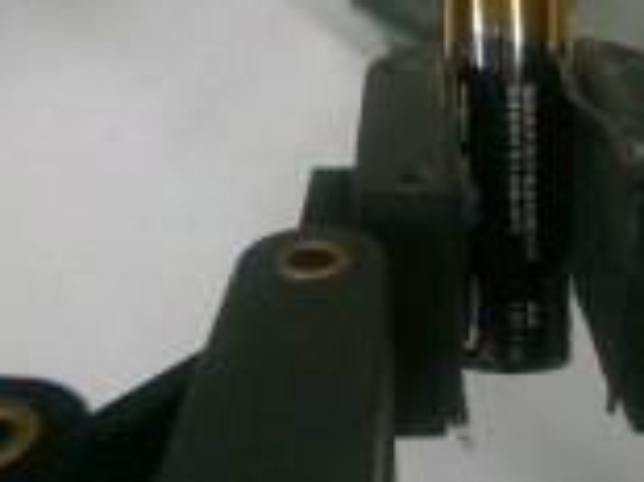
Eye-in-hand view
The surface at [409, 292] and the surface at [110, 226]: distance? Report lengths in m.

0.152 metres.

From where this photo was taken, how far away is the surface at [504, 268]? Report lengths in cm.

9.3 centimetres.

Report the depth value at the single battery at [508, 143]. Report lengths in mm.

92 millimetres.

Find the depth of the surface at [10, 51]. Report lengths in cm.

25.5 centimetres.

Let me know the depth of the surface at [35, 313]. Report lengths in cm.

21.9 centimetres.

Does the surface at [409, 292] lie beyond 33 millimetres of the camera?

Yes.

